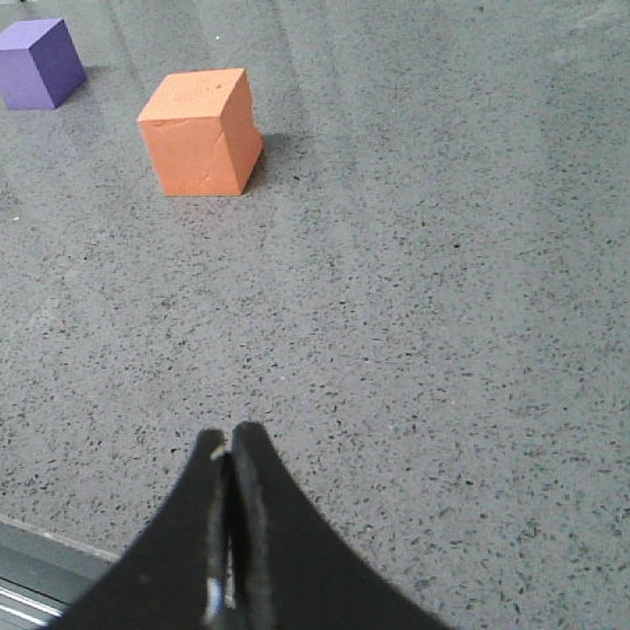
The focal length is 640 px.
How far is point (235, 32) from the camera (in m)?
0.639
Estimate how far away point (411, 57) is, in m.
0.523
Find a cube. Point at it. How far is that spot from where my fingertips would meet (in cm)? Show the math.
Where the fingertips would meet: at (244, 477), depth ≈ 11.7 cm
Cube: at (201, 137), depth ≈ 41.8 cm
Ahead = object depth - fingertip depth = 41.8 - 11.7 = 30.1 cm
Right of the fingertips ≈ -2.0 cm
Down from the fingertips ≈ -13.7 cm
Distance = √(ahead² + right² + down²) = √(30.1² + (-2.0)² + (-13.7)²) = 33.1 cm
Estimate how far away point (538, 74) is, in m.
0.463
